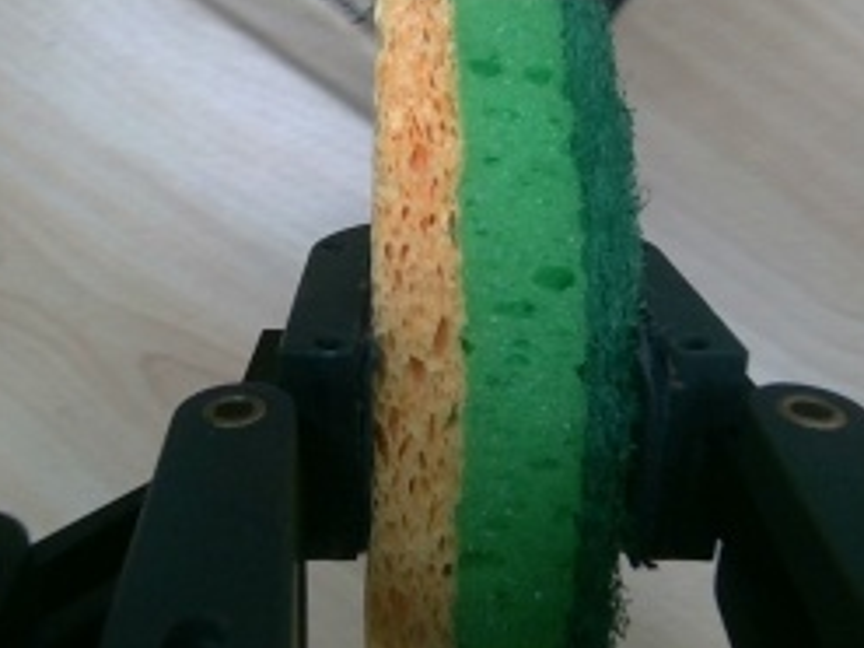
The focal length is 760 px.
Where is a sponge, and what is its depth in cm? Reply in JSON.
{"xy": [505, 264], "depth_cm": 7.5}
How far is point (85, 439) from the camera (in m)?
0.210
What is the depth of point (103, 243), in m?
0.221
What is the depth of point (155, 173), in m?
0.226
